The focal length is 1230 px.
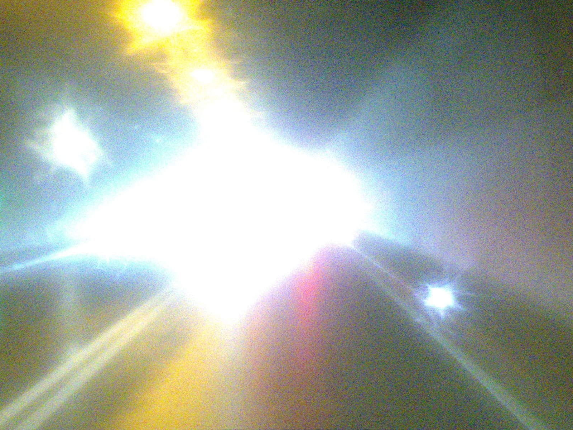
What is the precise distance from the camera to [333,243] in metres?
33.5

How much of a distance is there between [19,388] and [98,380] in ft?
4.71

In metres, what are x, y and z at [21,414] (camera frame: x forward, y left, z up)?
(8.83, 1.90, -1.42)

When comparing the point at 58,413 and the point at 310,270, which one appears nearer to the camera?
the point at 58,413

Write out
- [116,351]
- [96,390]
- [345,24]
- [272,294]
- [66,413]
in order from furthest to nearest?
[272,294] → [345,24] → [116,351] → [96,390] → [66,413]

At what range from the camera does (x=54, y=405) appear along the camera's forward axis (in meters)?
8.83

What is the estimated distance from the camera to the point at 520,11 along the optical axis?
53.3ft

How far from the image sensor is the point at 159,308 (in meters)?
17.9

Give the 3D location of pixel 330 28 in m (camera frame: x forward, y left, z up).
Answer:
(25.09, -0.90, 3.79)

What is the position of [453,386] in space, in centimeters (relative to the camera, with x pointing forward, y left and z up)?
(1045, -143, -145)

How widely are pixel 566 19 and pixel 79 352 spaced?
680 cm

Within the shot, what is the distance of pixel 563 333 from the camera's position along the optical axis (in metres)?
12.9

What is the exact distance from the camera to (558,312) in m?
14.6

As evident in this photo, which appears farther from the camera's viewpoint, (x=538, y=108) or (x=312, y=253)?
(x=312, y=253)

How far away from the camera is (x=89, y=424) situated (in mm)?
9318

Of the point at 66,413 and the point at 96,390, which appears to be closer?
the point at 66,413

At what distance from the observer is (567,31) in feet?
47.9

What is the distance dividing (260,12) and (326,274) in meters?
10.2

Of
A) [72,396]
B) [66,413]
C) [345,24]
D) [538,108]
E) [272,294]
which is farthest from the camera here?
[272,294]

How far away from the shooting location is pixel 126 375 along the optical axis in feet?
37.8

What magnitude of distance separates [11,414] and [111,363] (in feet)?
10.2

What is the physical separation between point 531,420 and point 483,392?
119 centimetres

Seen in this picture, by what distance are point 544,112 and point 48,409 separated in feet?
31.1
